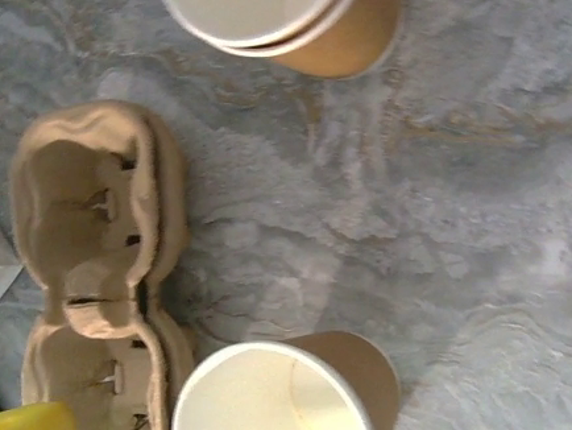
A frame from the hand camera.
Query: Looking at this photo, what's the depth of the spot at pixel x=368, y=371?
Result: 22.0cm from the camera.
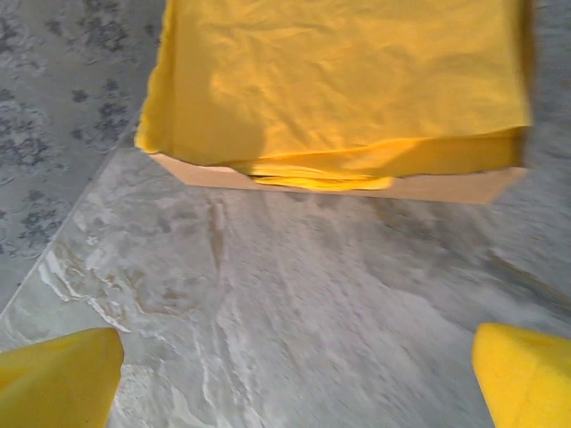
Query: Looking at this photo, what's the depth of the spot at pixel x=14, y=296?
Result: 26.7cm from the camera.
